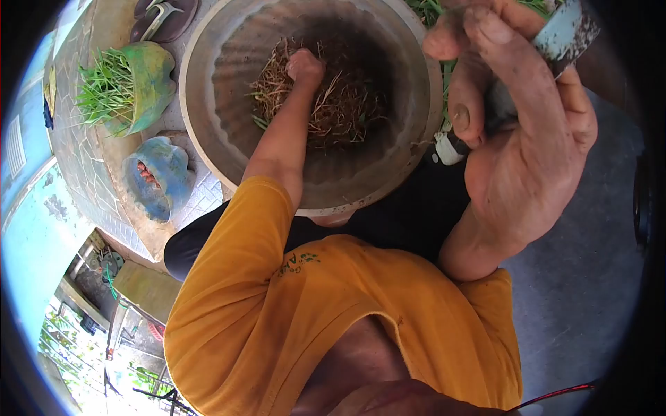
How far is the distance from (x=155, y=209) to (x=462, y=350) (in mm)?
810

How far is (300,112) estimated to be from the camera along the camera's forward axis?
315mm

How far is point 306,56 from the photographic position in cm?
35.5

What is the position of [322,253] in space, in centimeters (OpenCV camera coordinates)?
(-0.3, 5.6, 23.7)

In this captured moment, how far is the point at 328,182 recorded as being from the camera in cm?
39.3

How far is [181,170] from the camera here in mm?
463

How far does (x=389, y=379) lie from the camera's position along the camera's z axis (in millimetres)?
128

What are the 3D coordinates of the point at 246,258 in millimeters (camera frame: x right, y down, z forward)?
(-68, 47, 172)

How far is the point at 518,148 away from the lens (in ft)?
0.380

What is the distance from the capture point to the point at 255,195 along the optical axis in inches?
8.73

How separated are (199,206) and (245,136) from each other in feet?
1.264

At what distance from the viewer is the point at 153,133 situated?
475mm

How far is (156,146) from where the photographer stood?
41.3 cm

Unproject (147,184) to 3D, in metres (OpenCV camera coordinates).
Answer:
(-0.603, -0.065, 0.533)
